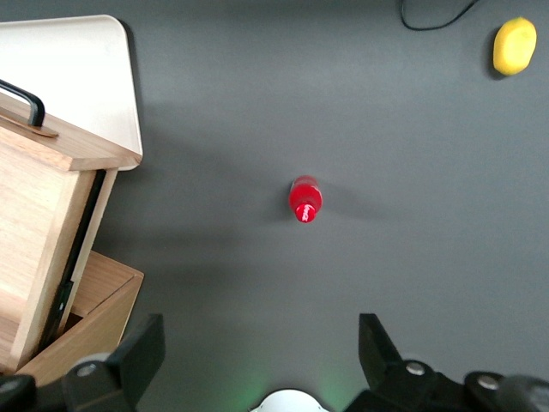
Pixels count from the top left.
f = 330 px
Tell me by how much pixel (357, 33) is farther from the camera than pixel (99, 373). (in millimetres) 466 mm
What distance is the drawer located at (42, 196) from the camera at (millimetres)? 436 mm
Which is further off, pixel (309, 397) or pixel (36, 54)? Pixel (309, 397)
